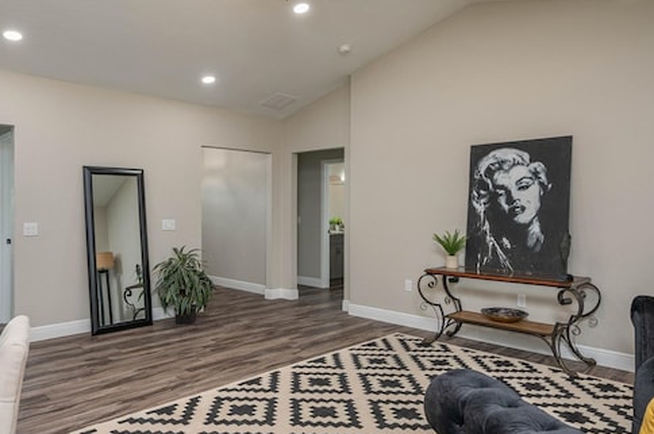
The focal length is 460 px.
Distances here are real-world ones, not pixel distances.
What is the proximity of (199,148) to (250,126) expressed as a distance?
0.92 metres

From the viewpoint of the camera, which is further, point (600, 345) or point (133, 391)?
point (600, 345)

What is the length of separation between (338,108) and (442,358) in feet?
11.4

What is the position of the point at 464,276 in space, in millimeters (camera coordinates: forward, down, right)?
(4479, 558, 1274)

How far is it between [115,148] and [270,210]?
2.45 meters

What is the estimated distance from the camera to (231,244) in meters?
7.80

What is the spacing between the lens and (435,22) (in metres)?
5.11

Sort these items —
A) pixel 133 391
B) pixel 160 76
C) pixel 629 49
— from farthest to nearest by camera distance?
pixel 160 76, pixel 629 49, pixel 133 391

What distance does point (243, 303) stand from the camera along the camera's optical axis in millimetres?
6575

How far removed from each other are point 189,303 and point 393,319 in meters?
2.38

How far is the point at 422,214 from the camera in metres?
5.28

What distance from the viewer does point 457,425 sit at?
1.49 m

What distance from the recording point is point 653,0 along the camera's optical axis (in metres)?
4.02

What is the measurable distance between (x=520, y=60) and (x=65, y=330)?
17.5ft

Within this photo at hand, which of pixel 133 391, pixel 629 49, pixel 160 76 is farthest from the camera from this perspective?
pixel 160 76

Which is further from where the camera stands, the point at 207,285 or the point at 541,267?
the point at 207,285

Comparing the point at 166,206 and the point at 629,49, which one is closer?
the point at 629,49

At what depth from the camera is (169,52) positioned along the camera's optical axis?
4515mm

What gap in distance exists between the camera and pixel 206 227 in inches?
326

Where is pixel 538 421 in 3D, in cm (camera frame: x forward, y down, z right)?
(127, 53, 55)

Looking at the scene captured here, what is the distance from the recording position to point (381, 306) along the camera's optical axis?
222 inches

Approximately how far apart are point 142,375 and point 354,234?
3061 mm

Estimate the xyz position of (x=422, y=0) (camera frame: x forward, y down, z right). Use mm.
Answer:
(4604, -2109, 917)
